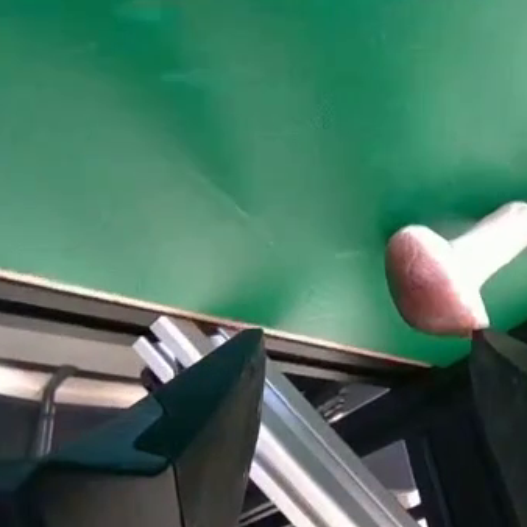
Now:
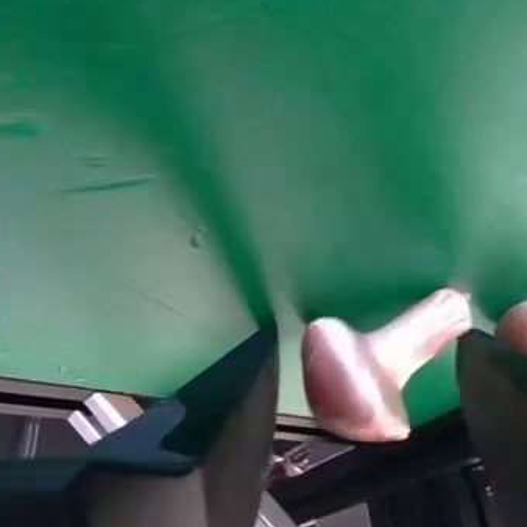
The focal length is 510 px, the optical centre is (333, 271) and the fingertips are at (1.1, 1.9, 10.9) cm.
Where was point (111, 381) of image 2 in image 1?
[183, 299]
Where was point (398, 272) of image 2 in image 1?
[461, 184]
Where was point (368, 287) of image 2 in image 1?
[433, 202]
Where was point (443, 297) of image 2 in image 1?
[517, 208]
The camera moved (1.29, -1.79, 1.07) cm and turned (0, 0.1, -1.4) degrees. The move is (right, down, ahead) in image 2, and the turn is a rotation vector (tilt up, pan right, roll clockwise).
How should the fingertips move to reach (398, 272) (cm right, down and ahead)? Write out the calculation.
In image 1: (461, 184)
Lens distortion: small
Without the rotation = (461, 184) rotated by (0, -0.1, 1.4) degrees = (462, 187)
Parallax in y = 187 - 272 = -85 px
Pixels from centre = 187 - 271 = -84 px
Depth = (focal length * move down - pixels from centre * move ahead) / parallax = (510 * (-1.79) - (-84) * 1.07) / (-85) = (-912.9 - (-89.88)) / (-85) = -823.02 / (-85) = 9.7 cm
Right of the camera = (x - centre x) * depth / focal length = (398 - 333) * 9.7 / 510 = 1.2 cm
Down from the camera = (y - centre y) * depth / focal length = (272 - 271) * 9.7 / 510 = 0.0 cm
Offset = (right, down, depth) - fingertips = (1.2, 0.0, 9.7) - (1.1, 1.9, 10.9) = (0.1, -1.9, -1.2) cm
Would the fingertips close on that exact spot? no
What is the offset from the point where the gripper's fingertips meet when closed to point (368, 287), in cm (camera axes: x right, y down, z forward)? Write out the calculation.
In image 1: (433, 202)
Lens distortion: small
Without the rotation = (433, 202) rotated by (0, -0.1, 1.4) degrees = (434, 204)
Parallax in y = 204 - 287 = -83 px
Pixels from centre = 204 - 271 = -67 px
Depth = (focal length * move down - pixels from centre * move ahead) / parallax = (510 * (-1.79) - (-67) * 1.07) / (-83) = (-912.9 - (-71.69)) / (-83) = -841.21 / (-83) = 10.1 cm
Right of the camera = (x - centre x) * depth / focal length = (368 - 333) * 10.1 / 510 = 0.7 cm
Down from the camera = (y - centre y) * depth / focal length = (287 - 271) * 10.1 / 510 = 0.3 cm
Offset = (right, down, depth) - fingertips = (0.7, 0.3, 10.1) - (1.1, 1.9, 10.9) = (-0.4, -1.6, -0.8) cm
Would the fingertips close on that exact spot? maybe
